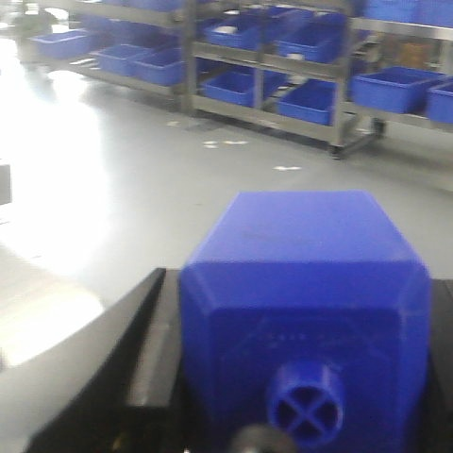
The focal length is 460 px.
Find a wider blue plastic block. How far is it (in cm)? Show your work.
Position in the image: (305, 290)
Opposite edges: (182, 322), (427, 322)
Size in the image = 427 - 182 = 245 px
Actual size: about 4.3 cm
Depth = focal length * actual size / size in the image = 460 * 4.3 / 245 = 8.1 cm
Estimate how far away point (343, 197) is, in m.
0.122
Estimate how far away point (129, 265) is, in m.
1.960
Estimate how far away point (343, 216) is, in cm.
10.7
